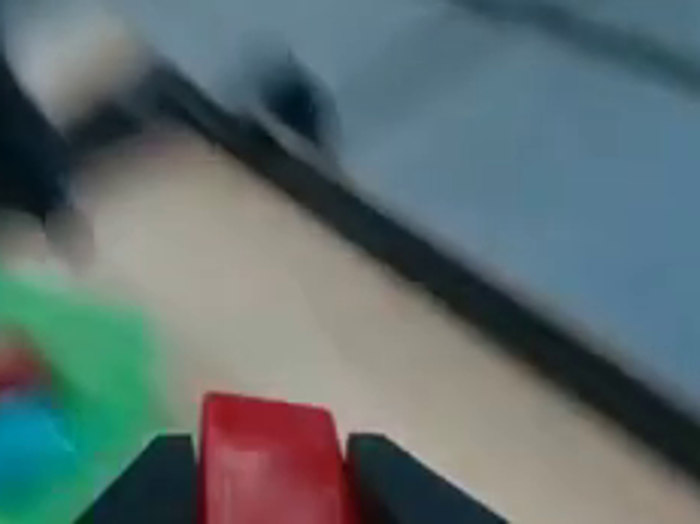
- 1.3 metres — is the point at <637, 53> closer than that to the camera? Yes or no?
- No
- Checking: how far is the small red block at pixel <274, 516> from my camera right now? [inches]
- About 3.8 inches
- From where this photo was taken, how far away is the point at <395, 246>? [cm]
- About 52.7 centimetres
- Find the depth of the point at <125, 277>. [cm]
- About 55.1 centimetres
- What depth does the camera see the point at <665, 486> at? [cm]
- About 41.2 centimetres
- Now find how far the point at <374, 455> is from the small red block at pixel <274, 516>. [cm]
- About 1.2 centimetres
